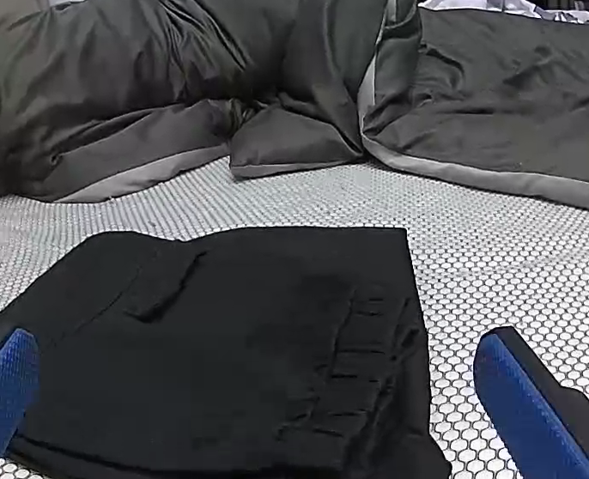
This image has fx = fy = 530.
How far back from the lens is the point at x=71, y=15, in inches? Just the number. -> 30.5
Is it the point at x=373, y=421 or the point at x=253, y=168 that's farther from the camera? -> point at x=253, y=168
Relative to the camera, is the point at x=52, y=324 nearer than the point at x=216, y=426? Yes or no? -> No.
How far does the camera sit from the point at x=387, y=378, in inches? Just the number. -> 12.0
